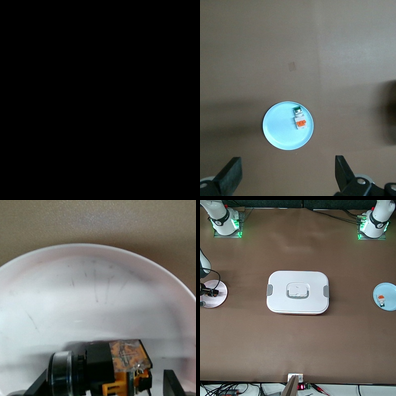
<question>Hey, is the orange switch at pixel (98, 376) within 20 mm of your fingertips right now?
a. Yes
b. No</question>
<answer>b</answer>
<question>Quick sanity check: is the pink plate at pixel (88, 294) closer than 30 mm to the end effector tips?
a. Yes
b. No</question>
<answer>b</answer>
